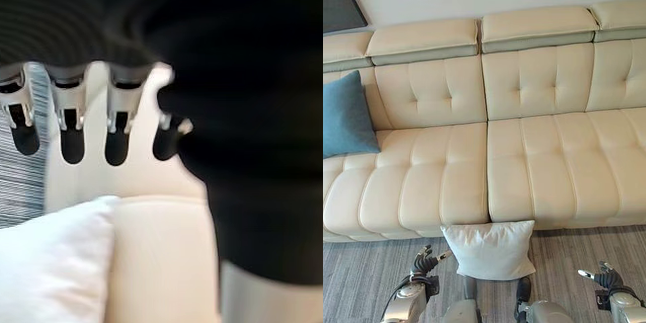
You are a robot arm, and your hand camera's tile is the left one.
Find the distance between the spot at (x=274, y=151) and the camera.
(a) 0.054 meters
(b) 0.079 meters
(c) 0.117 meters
a
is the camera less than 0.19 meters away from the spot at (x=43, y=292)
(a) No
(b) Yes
a
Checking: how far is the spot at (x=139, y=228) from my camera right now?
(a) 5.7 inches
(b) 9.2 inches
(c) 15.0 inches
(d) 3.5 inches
c
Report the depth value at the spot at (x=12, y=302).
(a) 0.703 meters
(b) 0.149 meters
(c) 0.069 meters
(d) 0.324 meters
d
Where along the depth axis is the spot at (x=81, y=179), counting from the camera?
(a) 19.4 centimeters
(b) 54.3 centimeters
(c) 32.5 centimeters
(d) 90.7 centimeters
b
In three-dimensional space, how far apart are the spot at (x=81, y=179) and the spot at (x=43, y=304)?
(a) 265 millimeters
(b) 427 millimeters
a
